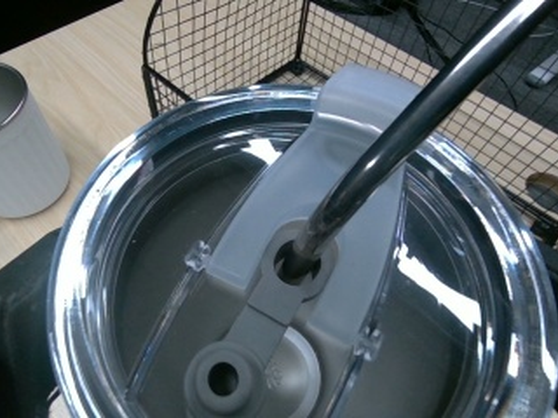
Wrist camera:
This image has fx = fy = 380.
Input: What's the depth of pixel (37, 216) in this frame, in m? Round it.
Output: 0.31
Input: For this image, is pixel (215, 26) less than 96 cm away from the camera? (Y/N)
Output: Y.
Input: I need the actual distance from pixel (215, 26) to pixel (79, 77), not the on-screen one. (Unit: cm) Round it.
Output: 19
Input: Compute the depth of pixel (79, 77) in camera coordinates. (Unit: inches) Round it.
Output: 16
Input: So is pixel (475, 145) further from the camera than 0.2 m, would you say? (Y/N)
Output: Y.
